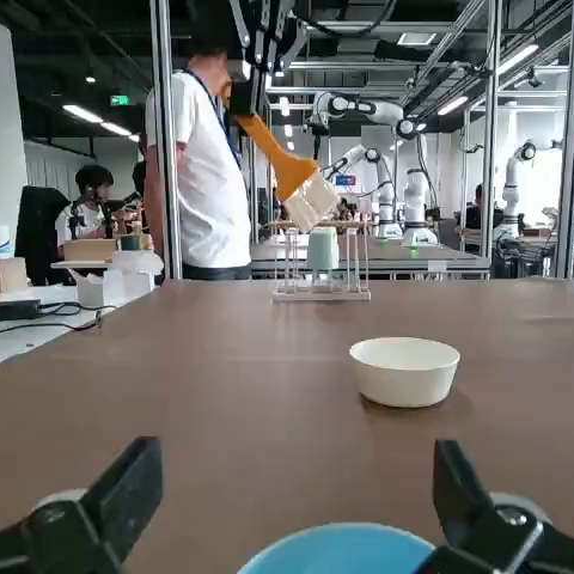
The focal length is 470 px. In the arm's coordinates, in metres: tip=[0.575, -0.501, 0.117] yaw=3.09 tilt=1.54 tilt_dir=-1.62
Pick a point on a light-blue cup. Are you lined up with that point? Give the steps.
Light-blue cup: pixel (348, 547)
Going straight down, the gripper lands at: (303, 540)
Gap right in the picture ≈ 0.015 m
Gap up in the picture ≈ -0.001 m
Picture right, in the arm's axes = (cos(yaw), sin(yaw)) = (cos(3.09), sin(3.09)) = (-0.999, 0.052)
Picture up, in the arm's axes = (-sin(yaw), cos(yaw)) = (-0.052, -0.999)
Move = gap right * picture right + gap up * picture up = 0.015 * (-0.999, 0.052) + (-0.001) * (-0.052, -0.999) = (-0.015, 0.002) m
New position = tip + move = (0.575, -0.501) + (-0.015, 0.002) = (0.560, -0.499) m
Distance to move = sqrt((-0.015)^2 + 0.002^2) = 0.015 m
Lined up (within 0.02 m)? 0.015 < 0.02, so yes
